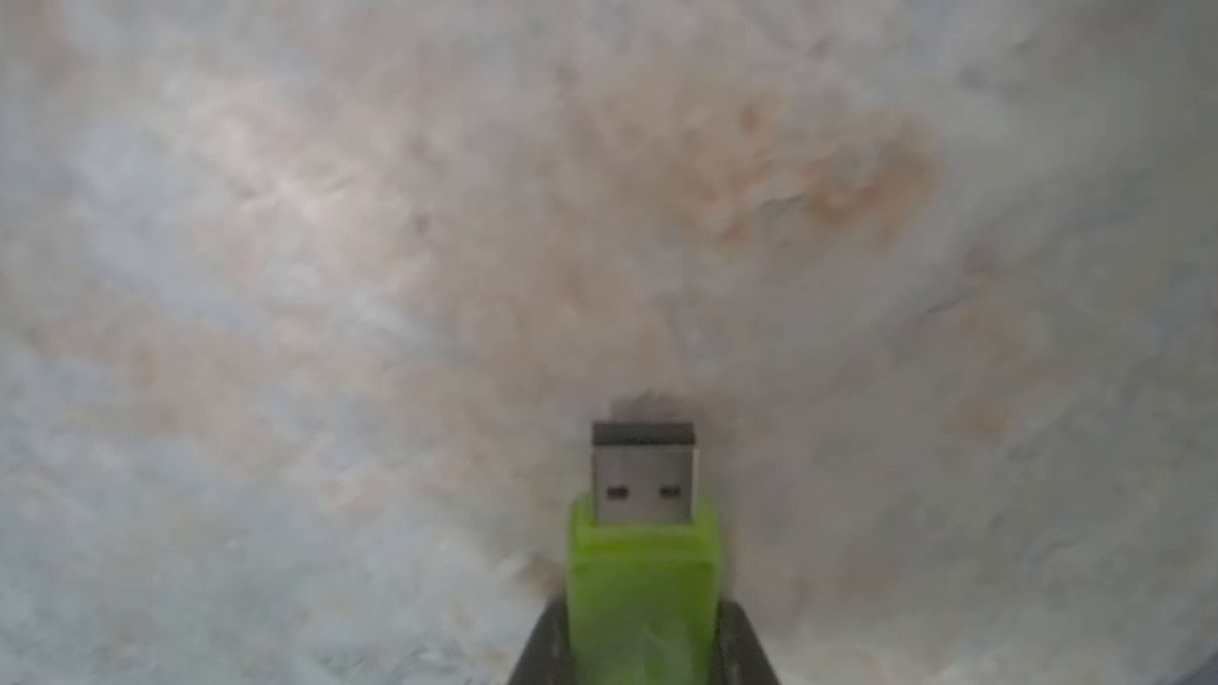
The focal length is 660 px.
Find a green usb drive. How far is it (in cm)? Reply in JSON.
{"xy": [641, 529], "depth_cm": 8.1}
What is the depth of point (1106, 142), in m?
0.067
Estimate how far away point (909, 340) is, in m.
0.077
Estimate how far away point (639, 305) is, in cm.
7.3
